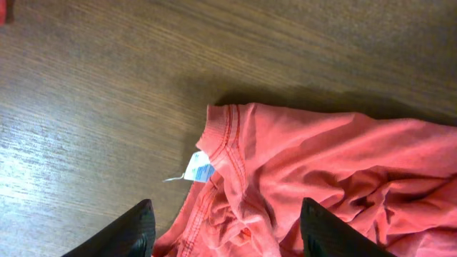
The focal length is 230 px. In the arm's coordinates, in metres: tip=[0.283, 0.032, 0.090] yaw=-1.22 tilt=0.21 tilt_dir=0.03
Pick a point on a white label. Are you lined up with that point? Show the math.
White label: pixel (201, 170)
Spot straight below the gripper: (221, 148)
Error right in the image ≈ -0.016 m
Error up in the image ≈ -0.027 m
Image right, in the arm's axes = (cos(yaw), sin(yaw)) = (cos(-1.22), sin(-1.22)) = (0.344, -0.939)
Image up, in the arm's axes = (-sin(yaw), cos(yaw)) = (0.939, 0.344)
Move = error right × image right + error up × image up = -0.016 × (0.344, -0.939) + (-0.027) × (0.939, 0.344) = (-0.031, 0.006) m
Target = tip + move = (0.283, 0.032) + (-0.031, 0.006) = (0.252, 0.038) m
Distance to move = √((-0.031)² + 0.006²) = 0.032 m
Lined up (within 0.02 m)? 0.032 ≥ 0.02, so no
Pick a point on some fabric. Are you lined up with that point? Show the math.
Fabric: pixel (372, 166)
Spot straight below the gripper: (221, 148)
Error right in the image ≈ 0.128 m
Error up in the image ≈ -0.021 m
Image right, in the arm's axes = (cos(yaw), sin(yaw)) = (cos(-1.22), sin(-1.22)) = (0.344, -0.939)
Image up, in the arm's axes = (-sin(yaw), cos(yaw)) = (0.939, 0.344)
Move = error right × image right + error up × image up = 0.128 × (0.344, -0.939) + (-0.021) × (0.939, 0.344) = (0.024, -0.127) m
Target = tip + move = (0.283, 0.032) + (0.024, -0.127) = (0.307, -0.095) m
Distance to move = √(0.024² + (-0.127)²) = 0.129 m
Lined up (within 0.02 m)? 0.129 ≥ 0.02, so no
